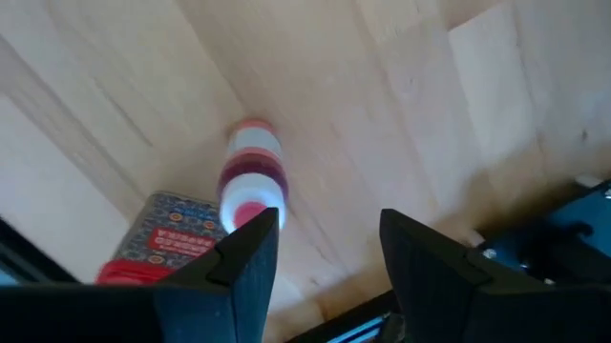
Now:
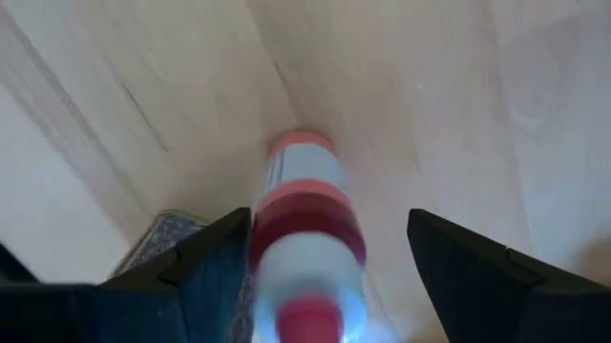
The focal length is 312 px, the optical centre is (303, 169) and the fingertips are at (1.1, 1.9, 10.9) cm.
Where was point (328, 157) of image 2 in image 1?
[267, 134]
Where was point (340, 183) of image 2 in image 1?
[278, 151]
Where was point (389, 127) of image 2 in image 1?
[311, 109]
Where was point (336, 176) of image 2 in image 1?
[275, 147]
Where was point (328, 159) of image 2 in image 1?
[267, 136]
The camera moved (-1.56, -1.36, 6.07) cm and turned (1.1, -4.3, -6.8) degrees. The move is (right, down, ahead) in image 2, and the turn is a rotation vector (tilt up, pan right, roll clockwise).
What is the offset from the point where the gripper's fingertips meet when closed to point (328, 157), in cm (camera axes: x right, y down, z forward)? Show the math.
In image 1: (267, 134)
Lens distortion: small
Without the rotation = (267, 134) rotated by (-1.1, 4.3, 6.8) degrees = (295, 138)
Disparity in x = 295 - 328 = -33 px
Pixels from centre = 295 - 303 = -8 px
Depth = (focal length * move right - pixels from centre * move ahead) / disparity = (312 * (-1.56) - (-8) * 6.07) / (-33) = (-486.72 - (-48.56)) / (-33) = -438.16 / (-33) = 13.3 cm
Right of the camera = (x - centre x) * depth / focal length = (328 - 303) * 13.3 / 312 = 1.1 cm
Down from the camera = (y - centre y) * depth / focal length = (157 - 169) * 13.3 / 312 = -0.5 cm
From the fingertips = (right, down, depth) - fingertips = (1.1, -0.5, 13.3) - (1.1, 1.9, 10.9) = (0.0, -2.4, 2.4) cm
Would the fingertips close on that exact spot? no
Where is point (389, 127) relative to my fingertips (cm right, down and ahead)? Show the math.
In image 1: (311, 109)
Lens distortion: small
Without the rotation = (311, 109) rotated by (-1.1, 4.3, 6.8) degrees = (341, 118)
Disparity in x = 341 - 389 = -48 px
Pixels from centre = 341 - 303 = 38 px
Depth = (focal length * move right - pixels from centre * move ahead) / disparity = (312 * (-1.56) - 38 * 6.07) / (-48) = (-486.72 - 230.66) / (-48) = -717.38 / (-48) = 14.9 cm
Right of the camera = (x - centre x) * depth / focal length = (389 - 303) * 14.9 / 312 = 4.1 cm
Down from the camera = (y - centre y) * depth / focal length = (127 - 169) * 14.9 / 312 = -2.0 cm
From the fingertips = (right, down, depth) - fingertips = (4.1, -2.0, 14.9) - (1.1, 1.9, 10.9) = (3.0, -3.9, 4.0) cm
Would the fingertips close on that exact spot? no
